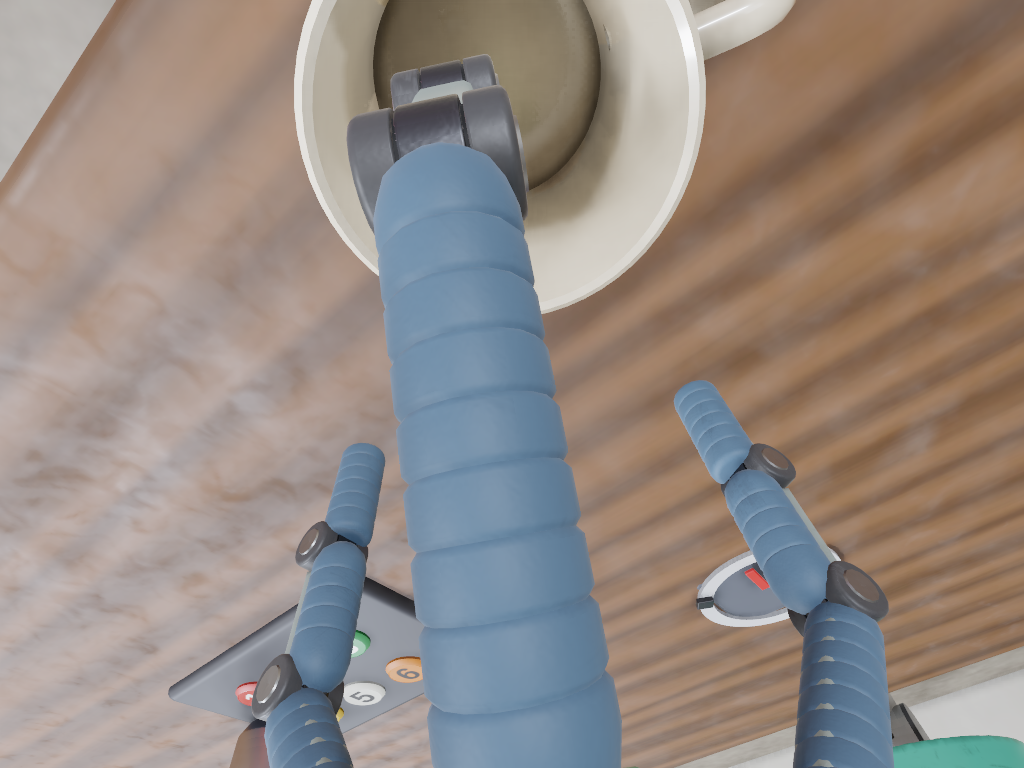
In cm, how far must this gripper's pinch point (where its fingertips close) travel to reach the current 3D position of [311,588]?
9.4

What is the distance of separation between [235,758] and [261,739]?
0.087 ft

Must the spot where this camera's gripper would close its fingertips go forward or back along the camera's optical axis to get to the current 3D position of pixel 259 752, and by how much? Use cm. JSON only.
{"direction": "forward", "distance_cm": 30.8}

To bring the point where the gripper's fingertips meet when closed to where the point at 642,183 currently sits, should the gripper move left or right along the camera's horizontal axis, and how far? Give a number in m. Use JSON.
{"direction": "right", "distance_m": 0.040}

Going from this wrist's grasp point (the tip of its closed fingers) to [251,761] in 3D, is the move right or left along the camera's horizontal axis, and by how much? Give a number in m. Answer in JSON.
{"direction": "left", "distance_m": 0.234}

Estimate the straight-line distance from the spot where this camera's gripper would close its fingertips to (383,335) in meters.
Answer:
0.123

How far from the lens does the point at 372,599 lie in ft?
1.339

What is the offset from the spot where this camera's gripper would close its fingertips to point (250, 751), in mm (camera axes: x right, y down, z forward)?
(-238, 348, 309)

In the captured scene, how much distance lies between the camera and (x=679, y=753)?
69.1 cm

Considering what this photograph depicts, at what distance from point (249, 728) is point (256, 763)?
1.42 inches

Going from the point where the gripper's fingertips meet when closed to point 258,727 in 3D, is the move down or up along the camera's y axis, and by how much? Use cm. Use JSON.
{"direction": "down", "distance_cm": 33.6}

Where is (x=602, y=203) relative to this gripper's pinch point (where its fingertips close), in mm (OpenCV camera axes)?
(31, -49, 5)

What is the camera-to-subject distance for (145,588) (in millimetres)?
392

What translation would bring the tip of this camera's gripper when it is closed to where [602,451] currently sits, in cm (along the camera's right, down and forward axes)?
(5.9, 5.6, 16.7)

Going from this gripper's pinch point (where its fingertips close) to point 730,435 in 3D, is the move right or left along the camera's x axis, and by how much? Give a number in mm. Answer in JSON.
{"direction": "right", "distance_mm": 69}

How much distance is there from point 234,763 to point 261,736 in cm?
2.9

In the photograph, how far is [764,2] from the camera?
5.09 inches

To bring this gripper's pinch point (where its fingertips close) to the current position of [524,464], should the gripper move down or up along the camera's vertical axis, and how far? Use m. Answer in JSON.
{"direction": "down", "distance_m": 0.019}

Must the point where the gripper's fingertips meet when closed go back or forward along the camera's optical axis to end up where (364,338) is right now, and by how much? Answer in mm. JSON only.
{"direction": "forward", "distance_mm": 102}

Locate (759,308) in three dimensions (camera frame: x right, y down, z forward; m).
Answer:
(0.133, -0.041, 0.286)
